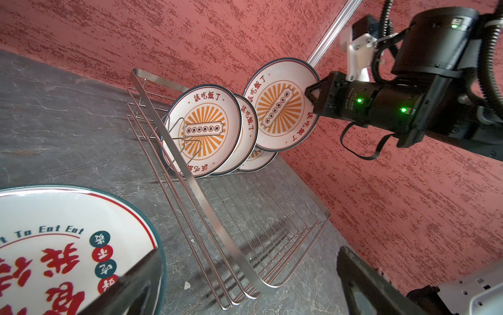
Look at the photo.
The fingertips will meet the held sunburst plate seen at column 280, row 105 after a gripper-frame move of 3.0 inches to the right, 0.2 inches up and 13.7 inches forward.
